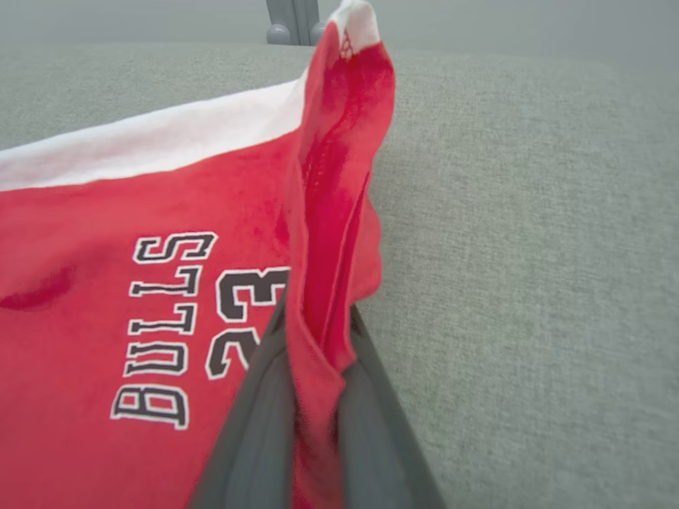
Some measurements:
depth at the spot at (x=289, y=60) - 24 centimetres
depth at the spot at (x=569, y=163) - 17 centimetres
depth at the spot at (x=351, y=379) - 7 centimetres
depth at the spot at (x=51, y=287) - 12 centimetres
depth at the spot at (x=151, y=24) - 54 centimetres
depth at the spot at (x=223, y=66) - 24 centimetres
